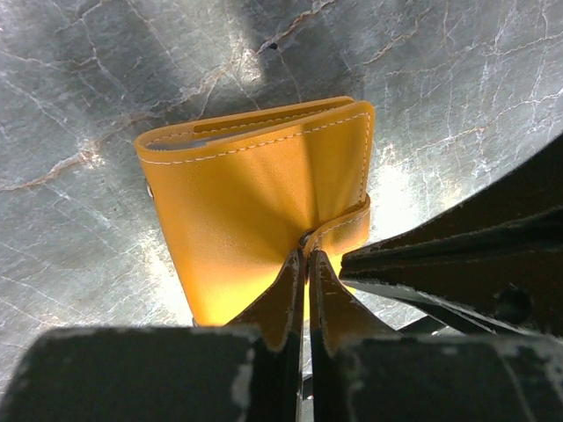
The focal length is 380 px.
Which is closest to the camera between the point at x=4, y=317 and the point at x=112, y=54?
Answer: the point at x=112, y=54
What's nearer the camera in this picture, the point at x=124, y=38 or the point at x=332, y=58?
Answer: the point at x=124, y=38
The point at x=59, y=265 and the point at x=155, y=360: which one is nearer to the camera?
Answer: the point at x=155, y=360
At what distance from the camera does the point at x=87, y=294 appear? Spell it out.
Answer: fifteen centimetres
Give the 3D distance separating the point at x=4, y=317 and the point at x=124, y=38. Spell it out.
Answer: eleven centimetres
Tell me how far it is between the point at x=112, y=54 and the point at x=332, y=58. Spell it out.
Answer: six centimetres
